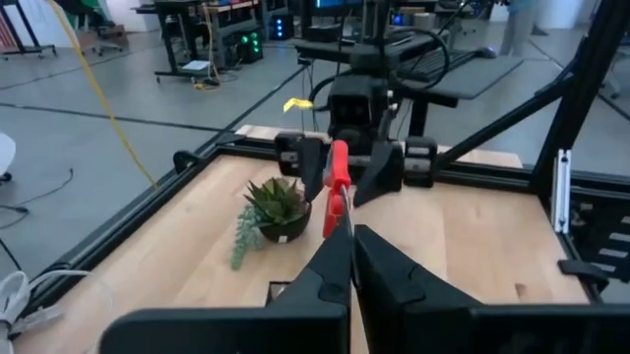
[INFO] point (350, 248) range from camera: 3.4 in
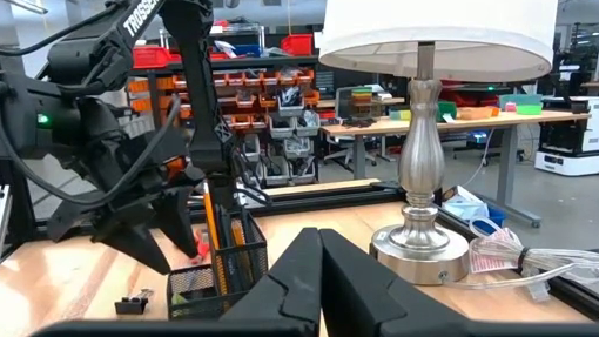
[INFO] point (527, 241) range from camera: 97.0 in
